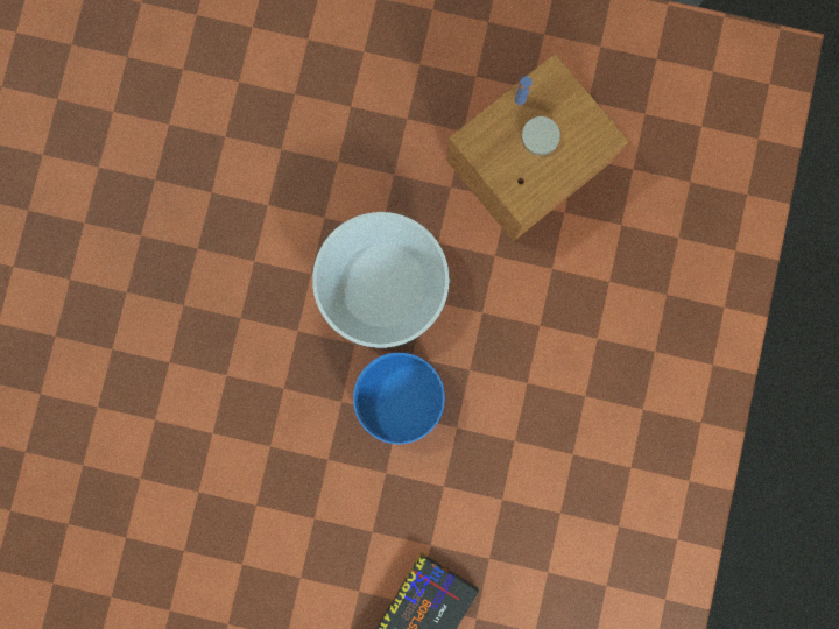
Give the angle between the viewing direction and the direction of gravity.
~4°
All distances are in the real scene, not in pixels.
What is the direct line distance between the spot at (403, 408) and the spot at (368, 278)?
~9.9 cm
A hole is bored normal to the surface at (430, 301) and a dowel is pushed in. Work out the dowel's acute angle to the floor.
~22°
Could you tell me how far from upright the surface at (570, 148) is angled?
~90°
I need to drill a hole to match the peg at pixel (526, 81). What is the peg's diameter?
~0.8 cm
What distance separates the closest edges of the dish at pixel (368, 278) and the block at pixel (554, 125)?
~4.9 cm
